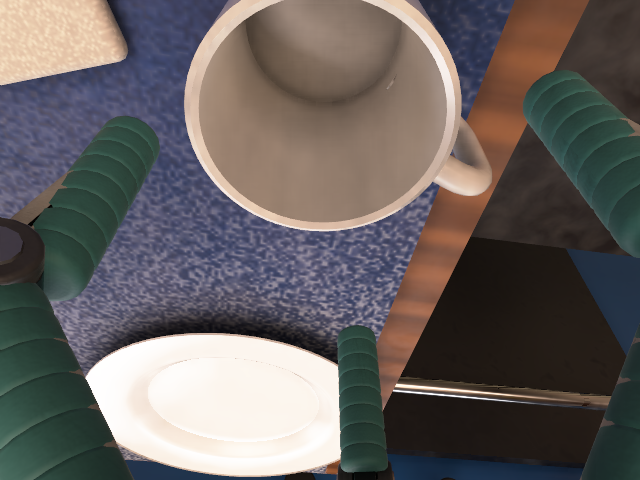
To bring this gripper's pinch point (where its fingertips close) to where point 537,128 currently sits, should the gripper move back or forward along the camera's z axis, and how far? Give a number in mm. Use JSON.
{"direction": "back", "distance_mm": 31}

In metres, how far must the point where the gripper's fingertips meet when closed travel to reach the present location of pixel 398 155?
0.048

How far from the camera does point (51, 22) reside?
0.637ft

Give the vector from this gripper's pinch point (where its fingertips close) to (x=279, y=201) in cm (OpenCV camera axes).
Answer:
(-2.1, -0.5, 3.2)

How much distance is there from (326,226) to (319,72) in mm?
92

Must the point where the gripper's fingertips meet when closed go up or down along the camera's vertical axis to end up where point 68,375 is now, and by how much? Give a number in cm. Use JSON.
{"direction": "down", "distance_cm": 2.7}

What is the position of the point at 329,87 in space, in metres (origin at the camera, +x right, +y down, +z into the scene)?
(0.005, -0.073, 0.218)

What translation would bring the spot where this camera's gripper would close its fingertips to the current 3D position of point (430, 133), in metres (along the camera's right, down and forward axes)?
(0.029, -0.026, 0.018)

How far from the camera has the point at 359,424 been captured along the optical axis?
0.449 ft

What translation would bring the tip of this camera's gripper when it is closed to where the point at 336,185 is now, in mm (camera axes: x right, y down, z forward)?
(-1, -12, 44)

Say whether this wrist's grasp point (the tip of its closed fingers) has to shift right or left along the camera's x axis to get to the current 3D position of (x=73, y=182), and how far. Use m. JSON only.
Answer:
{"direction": "left", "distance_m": 0.054}

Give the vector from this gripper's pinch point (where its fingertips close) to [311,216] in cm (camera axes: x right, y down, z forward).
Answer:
(-1.0, 0.0, 3.1)

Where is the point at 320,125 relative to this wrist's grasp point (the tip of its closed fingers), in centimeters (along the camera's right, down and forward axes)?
(-0.7, -4.3, 7.7)

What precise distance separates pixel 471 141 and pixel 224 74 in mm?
100

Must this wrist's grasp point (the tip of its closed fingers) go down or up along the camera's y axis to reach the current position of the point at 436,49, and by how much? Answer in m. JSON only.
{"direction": "up", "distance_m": 0.041}

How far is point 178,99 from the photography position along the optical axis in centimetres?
23.0

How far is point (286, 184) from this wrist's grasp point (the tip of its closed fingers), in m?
0.047

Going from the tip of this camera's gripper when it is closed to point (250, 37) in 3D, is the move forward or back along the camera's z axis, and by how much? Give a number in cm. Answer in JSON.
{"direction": "forward", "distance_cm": 7.4}

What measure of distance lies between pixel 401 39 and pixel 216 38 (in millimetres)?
109

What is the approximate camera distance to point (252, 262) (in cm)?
30.7
